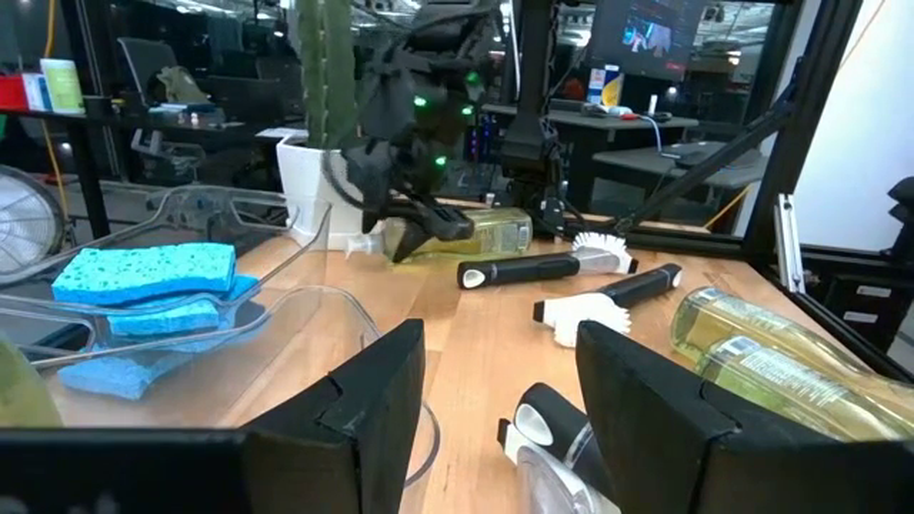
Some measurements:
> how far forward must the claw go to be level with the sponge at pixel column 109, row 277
19.5 cm.
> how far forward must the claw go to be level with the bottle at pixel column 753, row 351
20.7 cm.
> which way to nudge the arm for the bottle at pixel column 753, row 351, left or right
Right.
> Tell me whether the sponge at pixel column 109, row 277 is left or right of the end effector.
Left.
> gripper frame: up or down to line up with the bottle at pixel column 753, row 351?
Down.
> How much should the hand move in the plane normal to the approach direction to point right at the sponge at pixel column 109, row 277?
25.3 cm left and 6.3 cm down.
